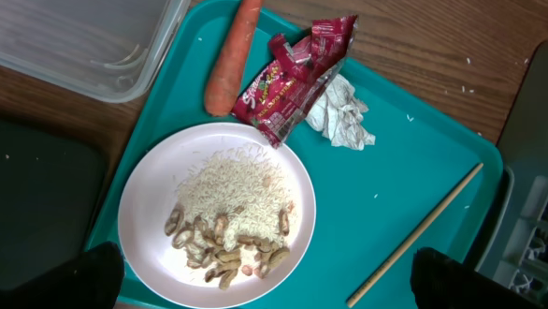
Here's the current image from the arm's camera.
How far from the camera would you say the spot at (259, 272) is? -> approx. 32.2 cm
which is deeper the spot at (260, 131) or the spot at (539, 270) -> the spot at (539, 270)
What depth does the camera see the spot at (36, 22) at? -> approx. 24.0 cm
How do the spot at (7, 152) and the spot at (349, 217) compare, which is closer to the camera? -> the spot at (7, 152)
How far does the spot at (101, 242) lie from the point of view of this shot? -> approx. 27.3 cm
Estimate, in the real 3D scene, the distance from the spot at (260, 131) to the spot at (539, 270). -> approx. 32.9 cm
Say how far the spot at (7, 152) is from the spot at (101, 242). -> approx. 10.8 cm
